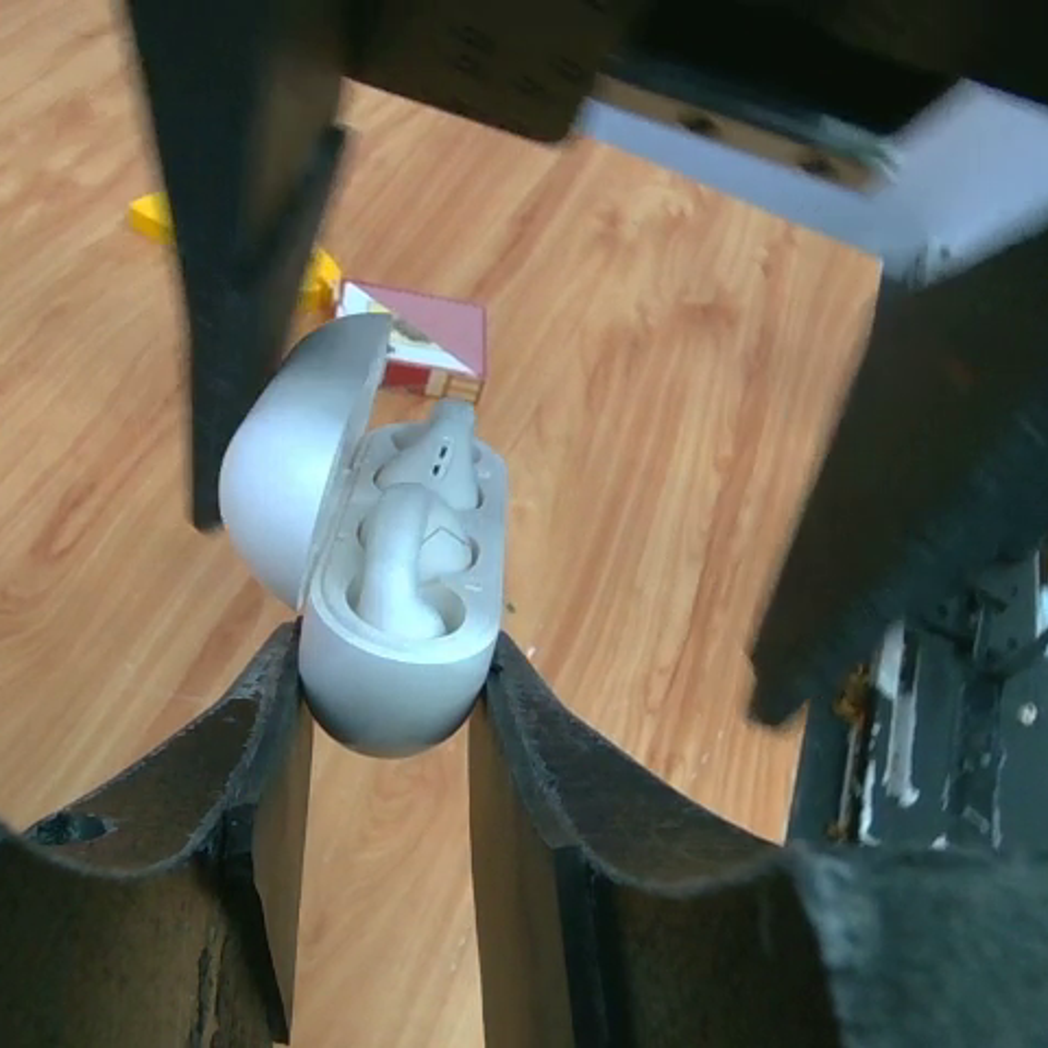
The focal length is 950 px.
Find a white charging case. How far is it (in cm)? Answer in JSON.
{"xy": [389, 677], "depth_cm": 10.7}
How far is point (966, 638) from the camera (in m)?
0.506
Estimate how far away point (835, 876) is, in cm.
3.5
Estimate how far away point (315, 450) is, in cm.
10.9
